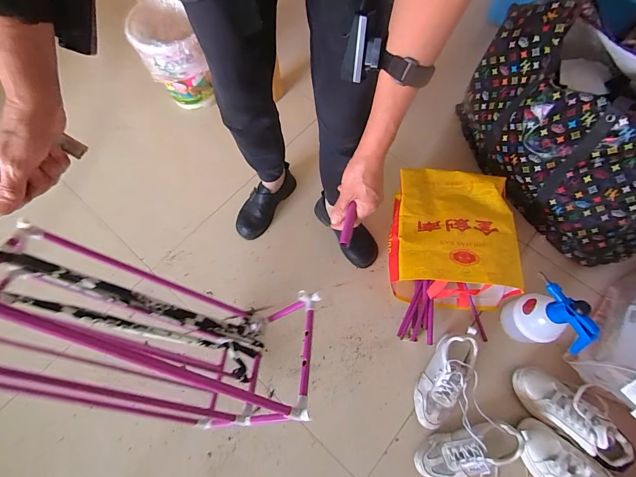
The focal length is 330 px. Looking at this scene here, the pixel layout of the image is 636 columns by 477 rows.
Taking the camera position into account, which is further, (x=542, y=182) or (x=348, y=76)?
(x=542, y=182)

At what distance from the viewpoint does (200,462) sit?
2.717 feet

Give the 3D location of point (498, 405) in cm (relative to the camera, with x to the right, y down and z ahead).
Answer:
(50.9, 47.1, 93.1)

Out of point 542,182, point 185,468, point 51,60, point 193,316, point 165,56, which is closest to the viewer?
point 51,60

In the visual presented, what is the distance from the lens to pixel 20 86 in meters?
0.327

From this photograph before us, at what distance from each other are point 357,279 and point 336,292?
0.077 meters

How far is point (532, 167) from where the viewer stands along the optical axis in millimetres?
891

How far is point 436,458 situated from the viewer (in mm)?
791

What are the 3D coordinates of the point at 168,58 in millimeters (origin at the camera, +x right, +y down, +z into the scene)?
(-465, -557, 1023)

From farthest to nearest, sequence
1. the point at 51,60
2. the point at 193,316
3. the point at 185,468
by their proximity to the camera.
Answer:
the point at 185,468
the point at 193,316
the point at 51,60

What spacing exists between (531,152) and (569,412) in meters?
0.653

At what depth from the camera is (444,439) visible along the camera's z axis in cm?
81.4

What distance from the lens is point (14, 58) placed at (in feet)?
1.039

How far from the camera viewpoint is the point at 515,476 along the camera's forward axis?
822 mm

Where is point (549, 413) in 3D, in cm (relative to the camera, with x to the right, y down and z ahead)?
(57.2, 43.2, 81.6)

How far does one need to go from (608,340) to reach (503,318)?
0.229m

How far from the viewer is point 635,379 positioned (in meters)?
0.731

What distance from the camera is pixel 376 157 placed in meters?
0.435

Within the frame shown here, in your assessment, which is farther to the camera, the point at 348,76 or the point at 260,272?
the point at 260,272

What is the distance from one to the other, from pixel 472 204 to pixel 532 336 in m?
0.370

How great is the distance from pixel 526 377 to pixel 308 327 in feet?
2.060

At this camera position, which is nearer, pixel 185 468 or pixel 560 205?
pixel 185 468

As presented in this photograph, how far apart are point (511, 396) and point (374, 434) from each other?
0.405m
